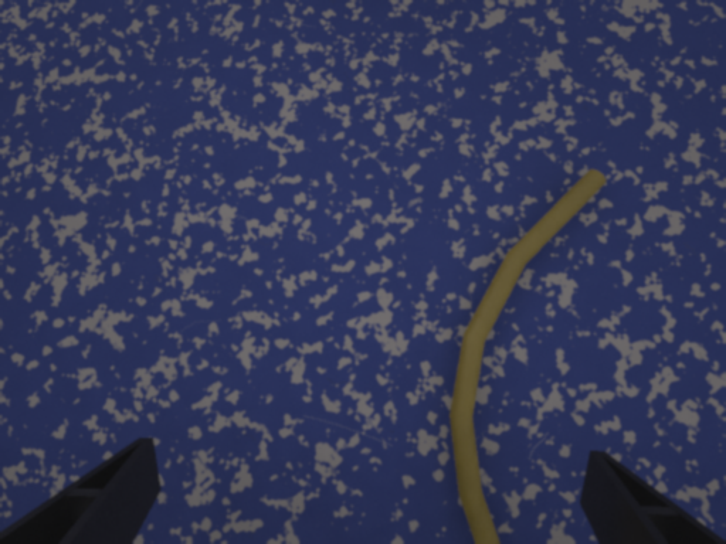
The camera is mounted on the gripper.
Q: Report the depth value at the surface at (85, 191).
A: It's roughly 143 millimetres from the lens.
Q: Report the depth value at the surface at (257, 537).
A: It's roughly 118 millimetres from the lens.
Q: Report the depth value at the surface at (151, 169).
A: It's roughly 143 millimetres from the lens.
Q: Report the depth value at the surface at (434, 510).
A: It's roughly 117 millimetres from the lens.
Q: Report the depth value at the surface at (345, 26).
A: It's roughly 149 millimetres from the lens.
